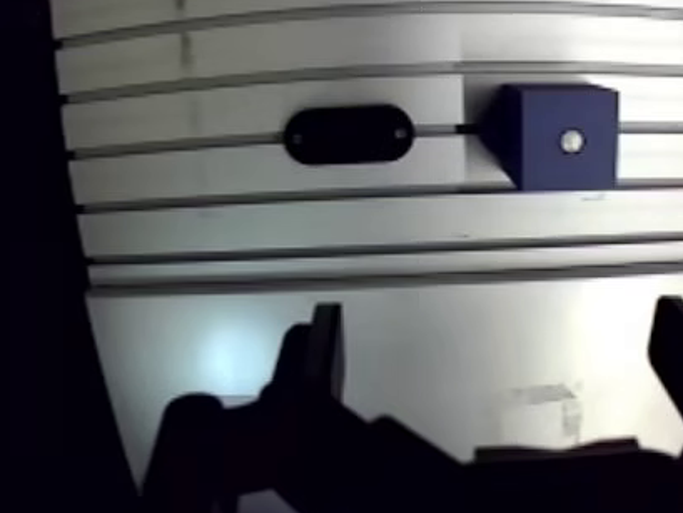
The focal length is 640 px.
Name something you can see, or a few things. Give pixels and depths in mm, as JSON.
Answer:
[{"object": "blue block", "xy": [560, 136], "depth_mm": 434}, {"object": "table", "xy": [435, 24], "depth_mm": 479}]

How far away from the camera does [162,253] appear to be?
56.1 cm

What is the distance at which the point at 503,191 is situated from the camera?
52.3 centimetres

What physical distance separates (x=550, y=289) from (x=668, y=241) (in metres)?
0.123

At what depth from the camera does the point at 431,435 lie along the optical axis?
1.944 ft

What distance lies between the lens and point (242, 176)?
0.531 metres

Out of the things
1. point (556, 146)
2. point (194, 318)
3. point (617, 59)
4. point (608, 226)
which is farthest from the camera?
point (194, 318)

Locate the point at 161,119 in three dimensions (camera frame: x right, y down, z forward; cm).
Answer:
(-15.3, -11.4, 51.8)

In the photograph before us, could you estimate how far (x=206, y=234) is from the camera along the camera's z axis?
550 millimetres

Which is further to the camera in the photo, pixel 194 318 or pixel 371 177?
pixel 194 318

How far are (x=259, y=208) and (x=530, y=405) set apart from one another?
0.308m

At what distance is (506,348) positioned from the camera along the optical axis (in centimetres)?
55.8

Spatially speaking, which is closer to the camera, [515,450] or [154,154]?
[154,154]

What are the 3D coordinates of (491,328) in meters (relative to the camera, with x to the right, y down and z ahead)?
(0.132, 0.064, 0.552)

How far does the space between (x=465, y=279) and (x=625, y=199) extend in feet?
0.519

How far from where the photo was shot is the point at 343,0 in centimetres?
47.8

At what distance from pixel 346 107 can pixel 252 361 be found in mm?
241

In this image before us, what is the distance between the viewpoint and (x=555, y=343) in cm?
55.5
